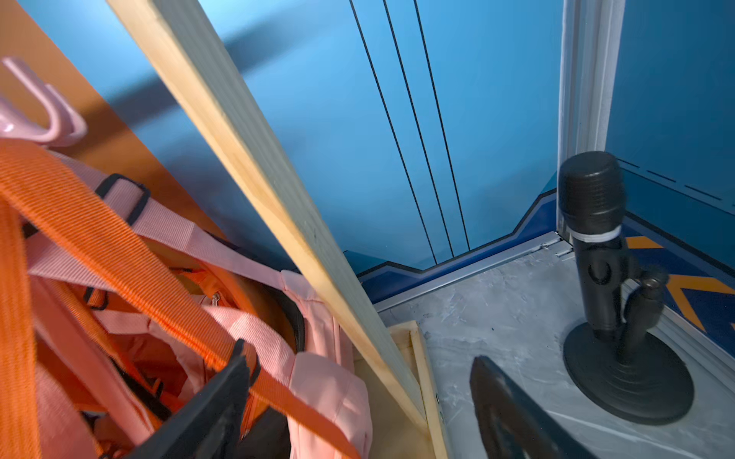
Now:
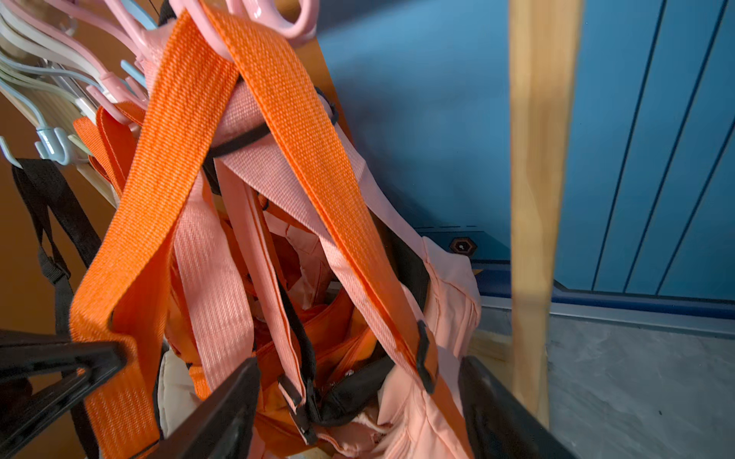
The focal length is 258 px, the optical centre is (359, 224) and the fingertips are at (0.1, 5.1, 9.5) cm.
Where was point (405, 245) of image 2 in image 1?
[261, 283]
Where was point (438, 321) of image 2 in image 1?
[311, 336]
